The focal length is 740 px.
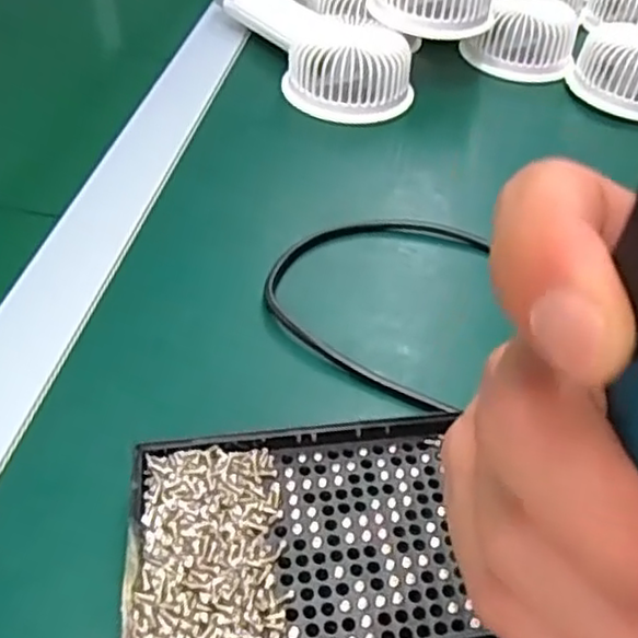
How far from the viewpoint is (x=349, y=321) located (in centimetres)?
36.6

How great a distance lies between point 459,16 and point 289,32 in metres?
0.12

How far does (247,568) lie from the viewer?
10.00 inches

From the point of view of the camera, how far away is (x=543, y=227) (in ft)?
0.37

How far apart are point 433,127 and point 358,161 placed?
0.07 m

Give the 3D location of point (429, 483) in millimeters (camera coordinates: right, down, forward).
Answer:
(43, 64, 286)

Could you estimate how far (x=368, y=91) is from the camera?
1.603 feet

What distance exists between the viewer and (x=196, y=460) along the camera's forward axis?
0.28 metres

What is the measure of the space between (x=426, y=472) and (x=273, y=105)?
1.015ft

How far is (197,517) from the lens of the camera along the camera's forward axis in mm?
262

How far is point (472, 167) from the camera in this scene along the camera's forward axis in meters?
0.47

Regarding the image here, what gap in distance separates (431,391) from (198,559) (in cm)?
13.4

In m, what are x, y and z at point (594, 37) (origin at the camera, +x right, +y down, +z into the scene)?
(0.201, -0.205, 0.530)

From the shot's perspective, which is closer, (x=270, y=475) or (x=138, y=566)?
(x=138, y=566)

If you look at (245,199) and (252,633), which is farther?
(245,199)

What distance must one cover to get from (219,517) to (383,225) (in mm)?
209

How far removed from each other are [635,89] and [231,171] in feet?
0.95

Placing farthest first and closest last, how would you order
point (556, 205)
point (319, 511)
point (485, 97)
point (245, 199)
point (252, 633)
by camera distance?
point (485, 97) → point (245, 199) → point (319, 511) → point (252, 633) → point (556, 205)

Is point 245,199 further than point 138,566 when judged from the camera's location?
Yes

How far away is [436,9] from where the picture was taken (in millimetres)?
497

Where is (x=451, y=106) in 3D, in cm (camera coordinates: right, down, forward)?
(9.5, -15.2, 52.7)

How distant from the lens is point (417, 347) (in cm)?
35.8

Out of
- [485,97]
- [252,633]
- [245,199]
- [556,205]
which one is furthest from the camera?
[485,97]
